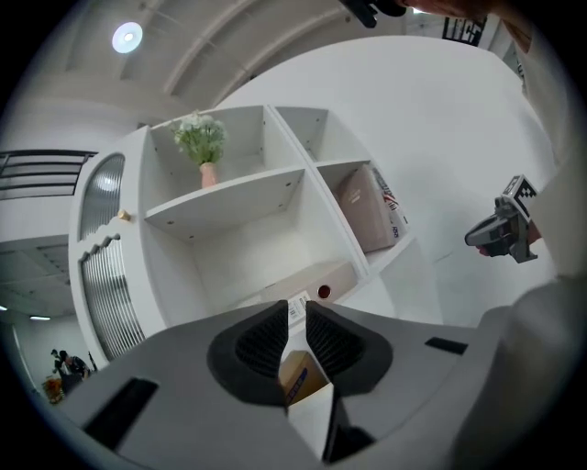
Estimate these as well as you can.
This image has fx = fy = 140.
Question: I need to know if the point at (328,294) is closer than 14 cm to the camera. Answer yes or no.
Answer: no

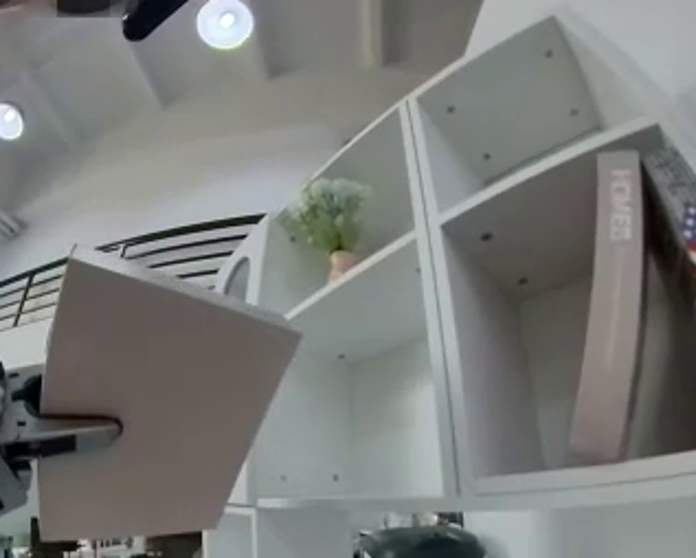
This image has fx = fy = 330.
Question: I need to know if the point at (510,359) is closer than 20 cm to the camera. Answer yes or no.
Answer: no

